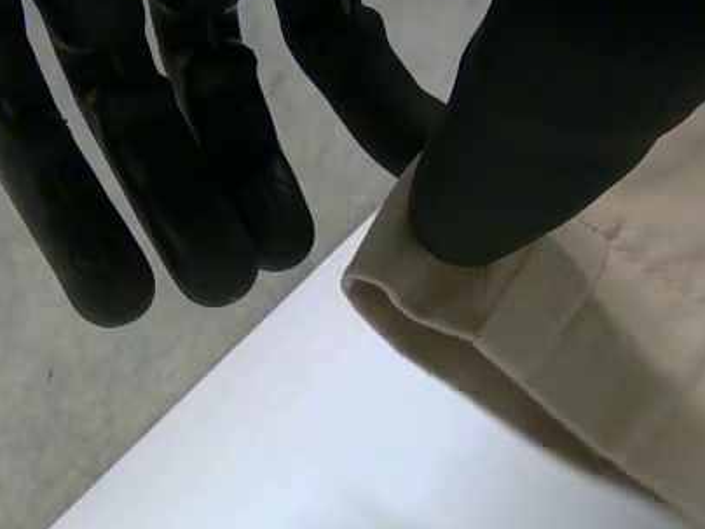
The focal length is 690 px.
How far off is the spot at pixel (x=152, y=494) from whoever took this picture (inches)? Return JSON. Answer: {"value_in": 19.6}
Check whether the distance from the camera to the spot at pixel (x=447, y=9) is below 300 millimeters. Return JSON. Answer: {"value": false}
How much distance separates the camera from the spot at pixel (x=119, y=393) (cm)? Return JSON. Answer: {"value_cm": 60.6}
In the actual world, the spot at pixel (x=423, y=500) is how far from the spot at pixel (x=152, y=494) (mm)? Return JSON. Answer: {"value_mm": 262}
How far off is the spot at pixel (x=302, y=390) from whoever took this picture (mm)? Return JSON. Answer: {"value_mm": 489}
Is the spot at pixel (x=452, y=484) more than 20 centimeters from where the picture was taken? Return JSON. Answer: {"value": true}
